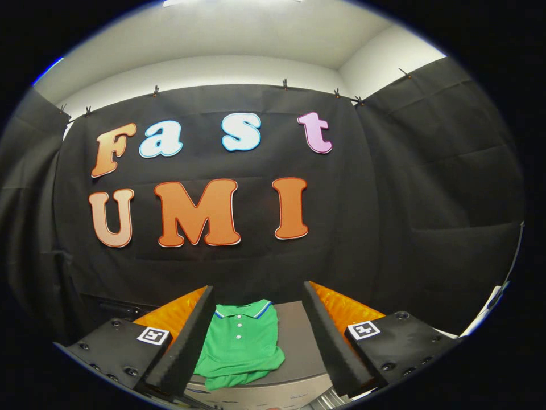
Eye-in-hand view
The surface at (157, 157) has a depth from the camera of 74.5 cm.
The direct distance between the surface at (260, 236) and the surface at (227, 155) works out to 46.6 cm.
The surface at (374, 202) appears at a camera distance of 103.1 cm.
